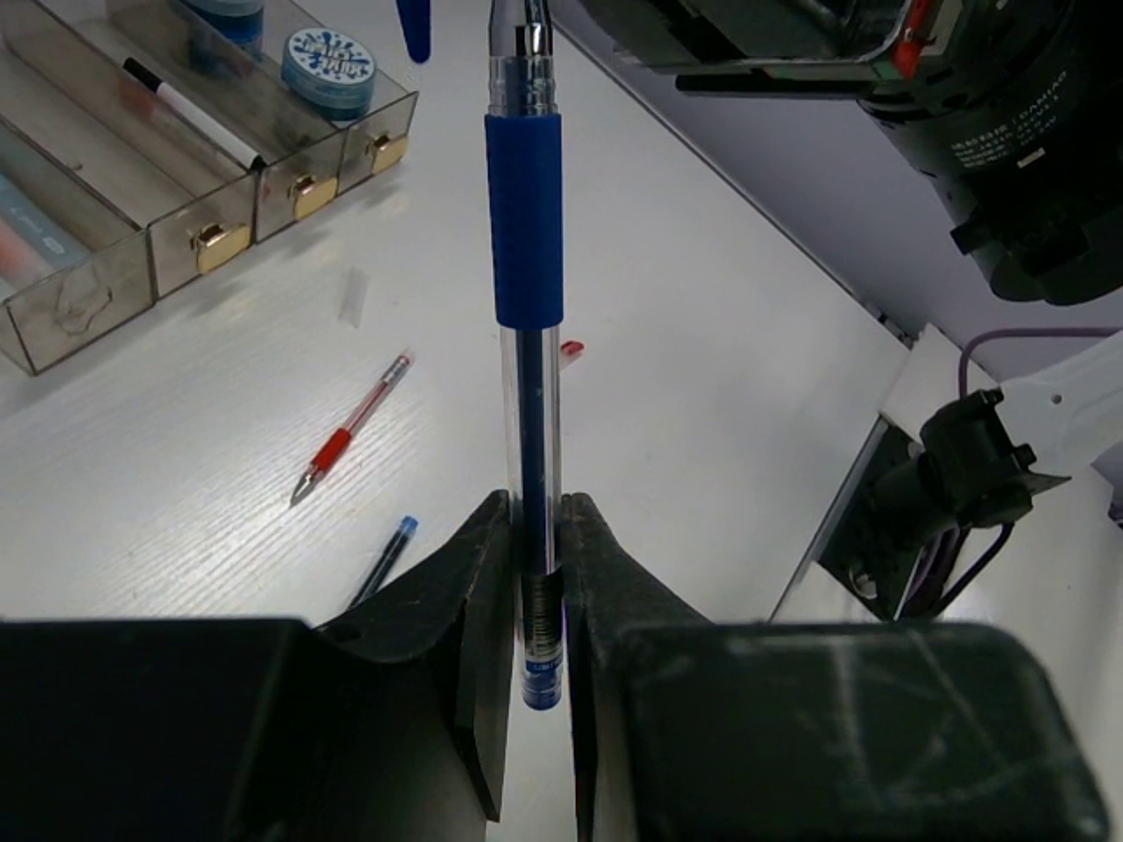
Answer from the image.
* **the blue grip at pixel x=523, y=144 long side:** 28mm
* **the red pen at pixel x=334, y=448 depth from viewpoint:** 415mm
* **depth of the blue grip at pixel x=523, y=144:** 88mm
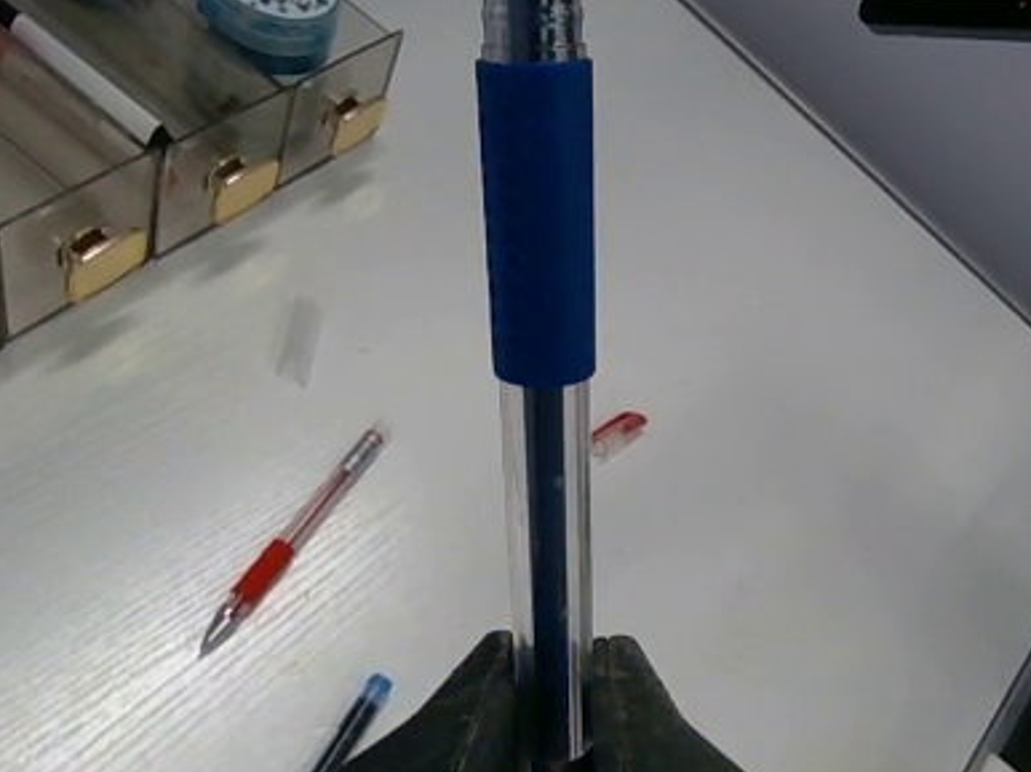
* **the blue grip at pixel x=535, y=105 depth from viewpoint:** 88mm
* **depth of the red pen at pixel x=276, y=559:** 421mm
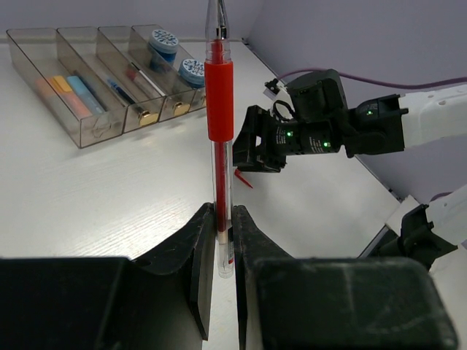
* **the red pen at pixel x=217, y=65 depth from viewpoint:** 96mm
* **depth of the small blue cap at pixel x=163, y=40:** 608mm
